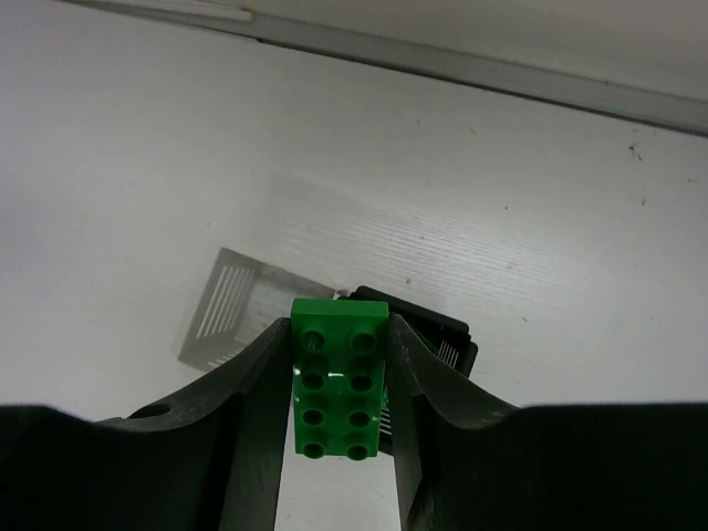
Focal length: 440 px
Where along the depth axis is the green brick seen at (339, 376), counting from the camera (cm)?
14.8 cm
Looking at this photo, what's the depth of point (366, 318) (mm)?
141 mm
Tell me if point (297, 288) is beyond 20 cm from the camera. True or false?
true
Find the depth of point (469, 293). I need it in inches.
13.9 in
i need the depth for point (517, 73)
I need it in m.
0.365 m
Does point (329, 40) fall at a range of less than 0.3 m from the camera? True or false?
false
